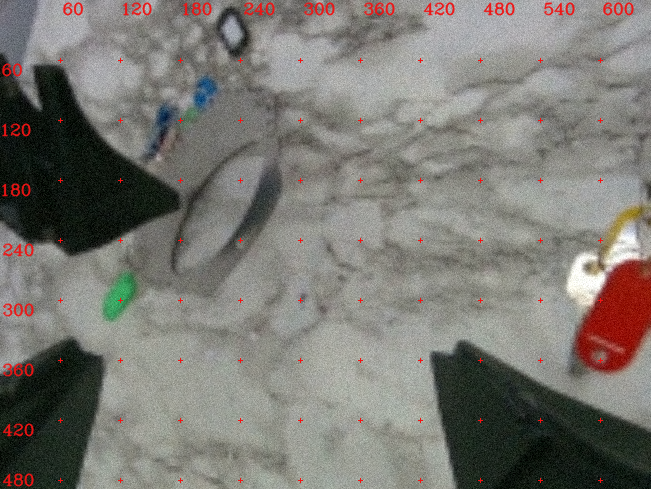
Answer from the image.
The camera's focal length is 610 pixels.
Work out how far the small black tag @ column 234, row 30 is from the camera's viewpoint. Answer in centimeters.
45.8cm

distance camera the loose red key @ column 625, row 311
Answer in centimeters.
25.2cm

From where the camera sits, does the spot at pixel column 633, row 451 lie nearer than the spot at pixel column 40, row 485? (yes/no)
yes

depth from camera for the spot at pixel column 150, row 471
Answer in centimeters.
42.0cm

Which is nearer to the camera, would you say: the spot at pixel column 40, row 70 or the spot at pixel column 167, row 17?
the spot at pixel column 40, row 70

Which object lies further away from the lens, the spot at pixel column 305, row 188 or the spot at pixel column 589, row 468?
the spot at pixel column 305, row 188

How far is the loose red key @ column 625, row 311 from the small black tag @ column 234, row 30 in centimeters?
33.7cm

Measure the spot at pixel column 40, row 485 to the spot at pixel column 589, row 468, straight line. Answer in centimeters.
9.7cm

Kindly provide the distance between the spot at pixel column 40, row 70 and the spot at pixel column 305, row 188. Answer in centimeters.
16.3cm

